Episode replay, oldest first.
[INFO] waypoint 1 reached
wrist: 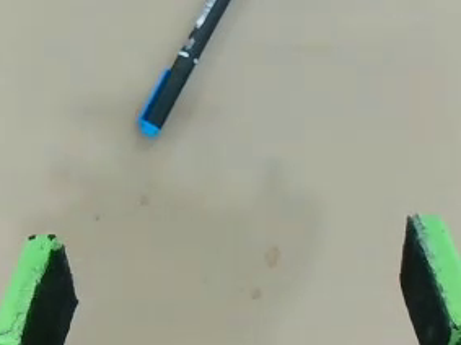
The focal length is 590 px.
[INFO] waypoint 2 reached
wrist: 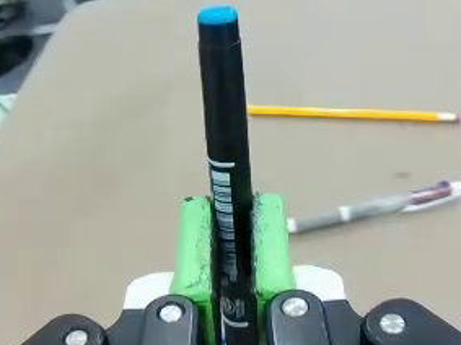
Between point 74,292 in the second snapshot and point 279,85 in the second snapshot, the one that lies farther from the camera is point 279,85 in the second snapshot.
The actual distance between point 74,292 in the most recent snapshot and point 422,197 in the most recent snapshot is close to twenty-seven centimetres.
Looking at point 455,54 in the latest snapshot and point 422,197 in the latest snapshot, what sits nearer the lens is point 422,197 in the latest snapshot.
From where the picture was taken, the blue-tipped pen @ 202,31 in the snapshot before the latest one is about thirty-one centimetres away.
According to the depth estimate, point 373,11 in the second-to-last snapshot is thirty-four centimetres from the camera.
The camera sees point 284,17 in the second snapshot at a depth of sixty-five centimetres.
